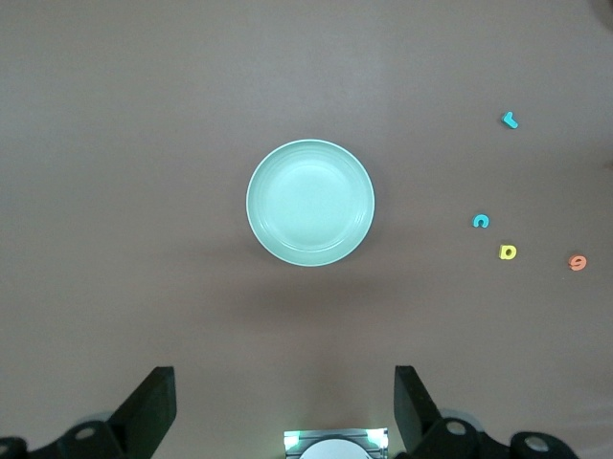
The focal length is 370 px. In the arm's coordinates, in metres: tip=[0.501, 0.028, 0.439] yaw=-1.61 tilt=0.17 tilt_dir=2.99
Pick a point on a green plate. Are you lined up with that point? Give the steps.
Green plate: pixel (310, 203)
Spot straight below the gripper: (307, 203)
Error right in the image ≈ 0.005 m
Error up in the image ≈ 0.000 m
Image right, in the arm's axes = (cos(yaw), sin(yaw)) = (cos(-1.61), sin(-1.61)) = (-0.039, -0.999)
Image up, in the arm's axes = (-sin(yaw), cos(yaw)) = (0.999, -0.039)
Move = error right × image right + error up × image up = 0.005 × (-0.039, -0.999) + 0.000 × (0.999, -0.039) = (0.000, -0.005) m
New position = tip + move = (0.501, 0.028) + (0.000, -0.005) = (0.501, 0.023) m
Length of the move = √(0.000² + (-0.005)²) = 0.005 m
Lined up (within 0.02 m)? 0.005 < 0.02, so yes
